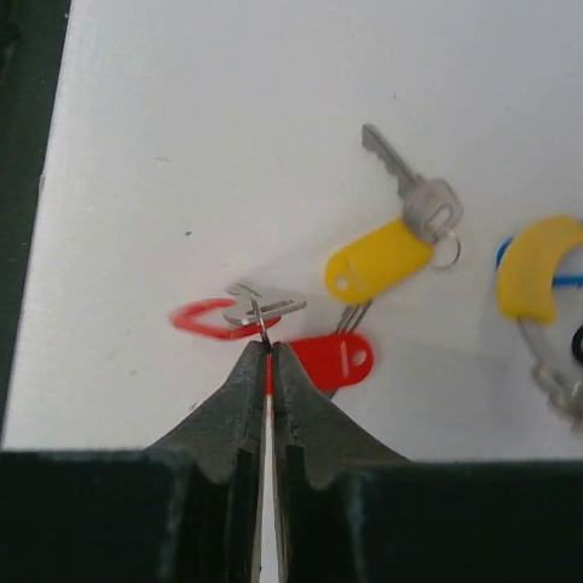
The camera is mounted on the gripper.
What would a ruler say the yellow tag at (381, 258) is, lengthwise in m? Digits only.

0.040

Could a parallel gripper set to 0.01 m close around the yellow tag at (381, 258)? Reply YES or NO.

NO.

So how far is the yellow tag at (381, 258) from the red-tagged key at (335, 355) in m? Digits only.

0.042

